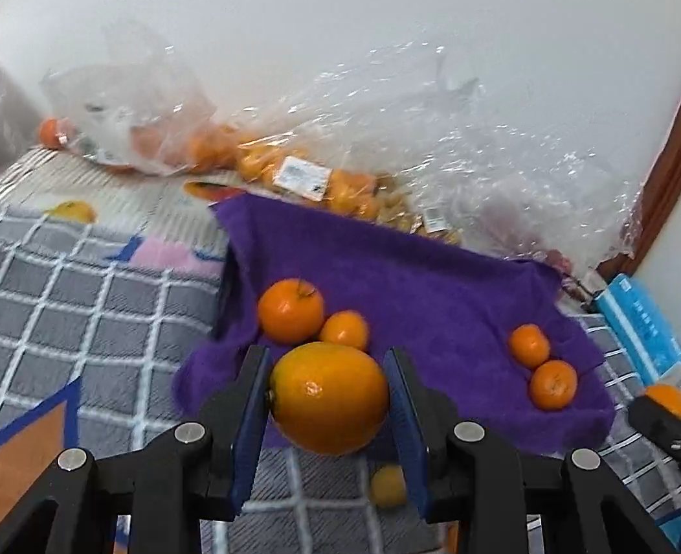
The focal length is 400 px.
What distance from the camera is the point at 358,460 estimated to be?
214 millimetres

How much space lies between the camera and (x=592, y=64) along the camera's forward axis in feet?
1.516

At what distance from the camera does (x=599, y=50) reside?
1.468 ft

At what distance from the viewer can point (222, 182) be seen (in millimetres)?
416

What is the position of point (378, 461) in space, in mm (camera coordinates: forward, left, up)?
(218, -23, -110)

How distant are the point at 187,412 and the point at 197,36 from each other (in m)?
0.435

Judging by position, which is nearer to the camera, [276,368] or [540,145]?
[276,368]

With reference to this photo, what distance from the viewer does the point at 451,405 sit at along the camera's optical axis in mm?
91

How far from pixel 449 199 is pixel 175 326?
331mm

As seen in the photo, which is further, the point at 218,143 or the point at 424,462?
the point at 218,143

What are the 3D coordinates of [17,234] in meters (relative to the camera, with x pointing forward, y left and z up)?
(0.234, 0.251, 0.030)

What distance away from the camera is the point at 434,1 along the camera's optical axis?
406mm

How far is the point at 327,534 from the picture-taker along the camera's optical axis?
0.562 ft

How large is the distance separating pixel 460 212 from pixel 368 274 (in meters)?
0.158

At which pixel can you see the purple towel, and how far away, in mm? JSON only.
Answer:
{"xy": [419, 298], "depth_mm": 364}

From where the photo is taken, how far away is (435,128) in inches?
17.89

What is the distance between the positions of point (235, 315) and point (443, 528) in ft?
0.617

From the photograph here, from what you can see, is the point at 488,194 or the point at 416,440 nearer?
the point at 416,440
